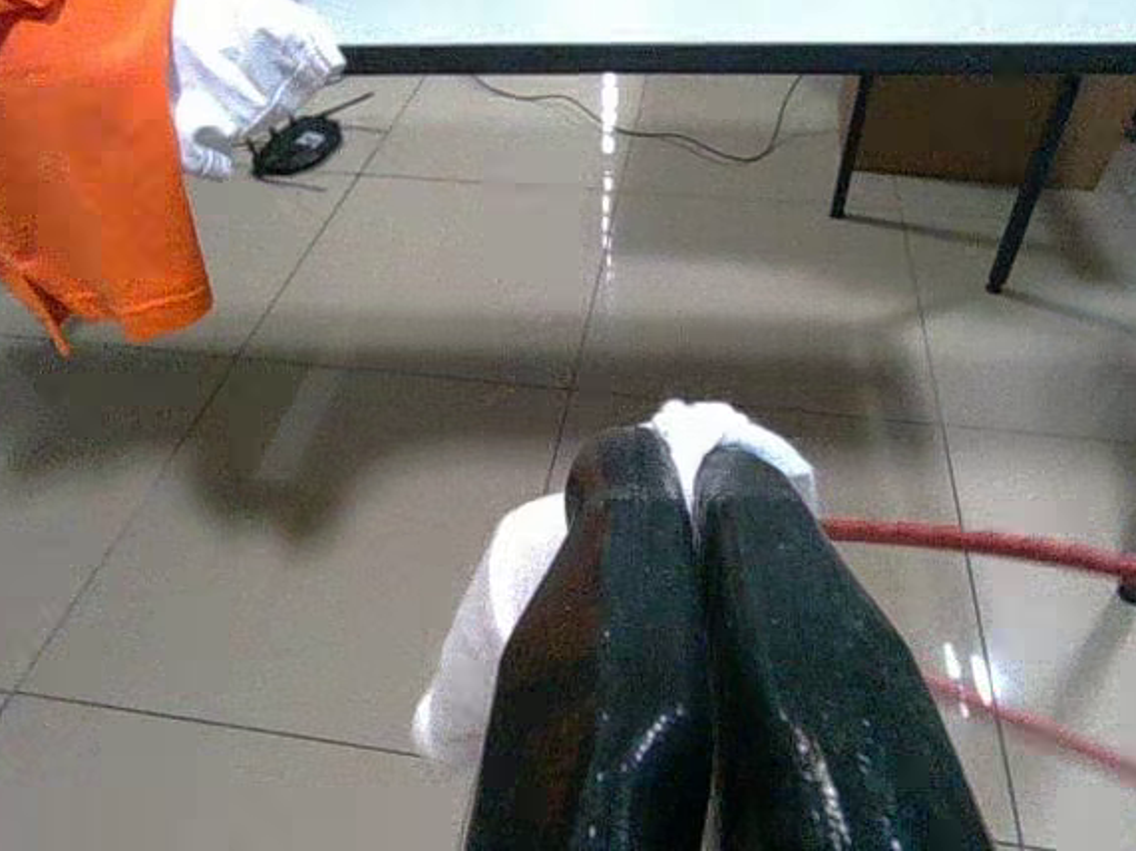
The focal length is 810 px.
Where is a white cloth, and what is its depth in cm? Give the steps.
Pixel: (255, 54)
Endpoints: (172, 66), (339, 74)
Span in the image = sqrt((339 - 172)^2 + (74 - 66)^2) = 167 px
Physical span ≈ 9.2 cm
Depth = focal length * physical span / span in the image = 810 * 9.2 / 167 = 44.6 cm
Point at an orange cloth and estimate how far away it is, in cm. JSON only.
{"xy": [82, 209], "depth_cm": 46.9}
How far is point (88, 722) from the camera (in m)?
0.85
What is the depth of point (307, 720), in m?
0.84
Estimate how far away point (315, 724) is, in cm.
83.7
